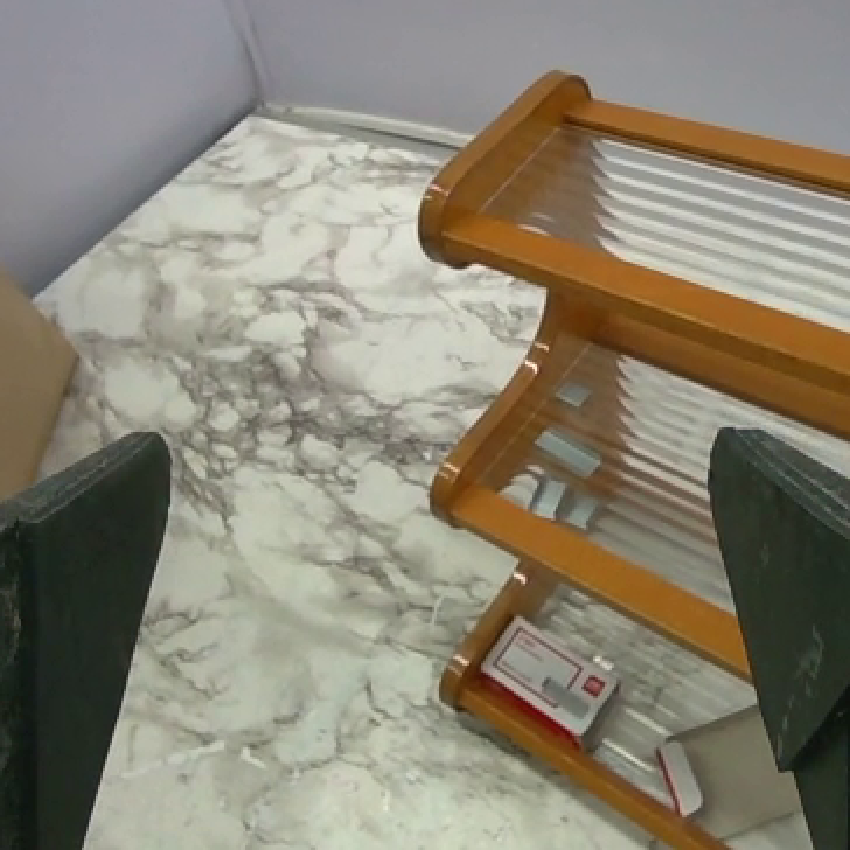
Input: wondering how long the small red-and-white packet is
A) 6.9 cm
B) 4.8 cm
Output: A
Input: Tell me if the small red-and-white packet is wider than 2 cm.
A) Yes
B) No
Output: A
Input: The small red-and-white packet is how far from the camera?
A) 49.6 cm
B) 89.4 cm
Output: A
